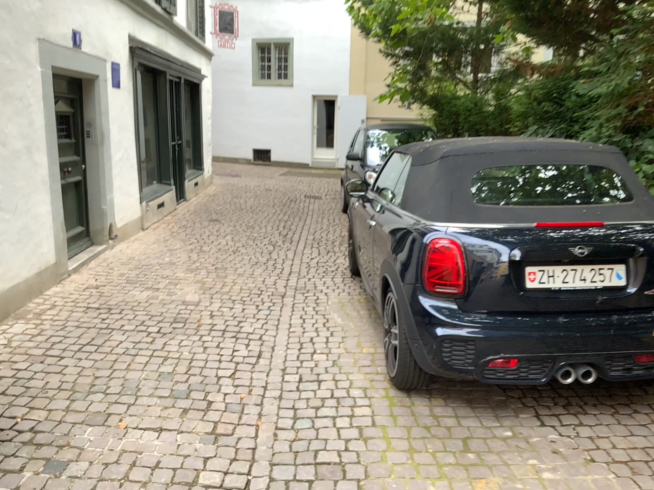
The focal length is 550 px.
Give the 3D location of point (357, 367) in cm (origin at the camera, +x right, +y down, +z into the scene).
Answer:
(22, 76, 340)

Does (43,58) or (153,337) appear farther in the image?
(43,58)

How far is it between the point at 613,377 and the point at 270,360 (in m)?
1.94

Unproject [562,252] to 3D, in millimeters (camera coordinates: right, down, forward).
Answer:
(1159, 36, 2635)

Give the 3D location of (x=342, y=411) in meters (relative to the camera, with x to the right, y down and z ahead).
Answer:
(0.11, 0.87, 2.88)

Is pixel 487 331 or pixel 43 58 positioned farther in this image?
pixel 43 58

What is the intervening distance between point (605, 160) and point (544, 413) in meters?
1.41

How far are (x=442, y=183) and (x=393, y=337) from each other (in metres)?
0.95

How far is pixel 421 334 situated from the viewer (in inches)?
112

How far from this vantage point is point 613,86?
4098mm

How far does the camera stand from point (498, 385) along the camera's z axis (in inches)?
121

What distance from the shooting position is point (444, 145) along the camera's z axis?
10.3 feet

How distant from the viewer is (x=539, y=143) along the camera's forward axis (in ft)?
9.77

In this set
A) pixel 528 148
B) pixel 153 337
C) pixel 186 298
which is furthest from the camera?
pixel 186 298

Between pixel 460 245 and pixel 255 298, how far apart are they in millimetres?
2353

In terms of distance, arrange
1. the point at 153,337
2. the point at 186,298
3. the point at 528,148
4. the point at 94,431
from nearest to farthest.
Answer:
1. the point at 94,431
2. the point at 528,148
3. the point at 153,337
4. the point at 186,298

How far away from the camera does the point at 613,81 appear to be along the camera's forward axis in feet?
13.4

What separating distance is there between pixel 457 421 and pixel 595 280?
97cm

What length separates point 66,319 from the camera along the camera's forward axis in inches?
154

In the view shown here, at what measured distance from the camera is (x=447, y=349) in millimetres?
2715

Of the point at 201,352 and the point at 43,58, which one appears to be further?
the point at 43,58

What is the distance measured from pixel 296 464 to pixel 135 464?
0.70m

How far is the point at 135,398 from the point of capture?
9.48ft
